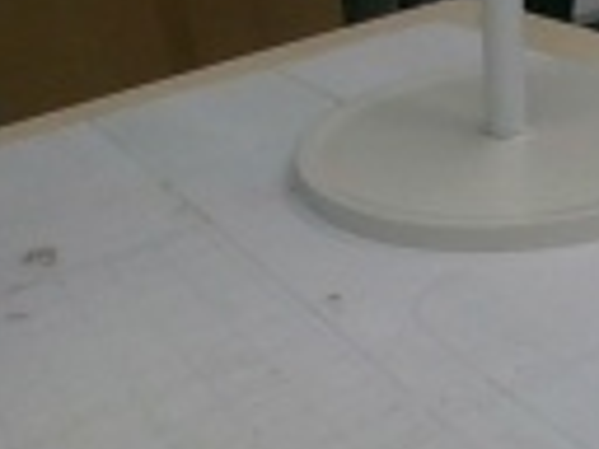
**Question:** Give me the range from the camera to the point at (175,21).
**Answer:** About 2.192 metres

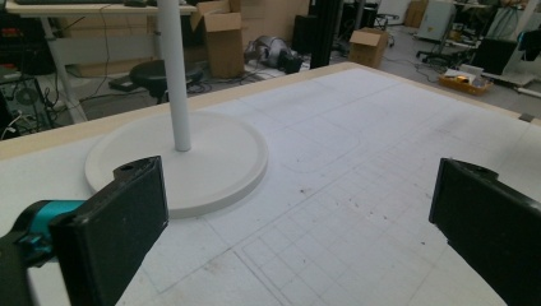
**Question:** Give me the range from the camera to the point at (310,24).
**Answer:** About 3.113 metres

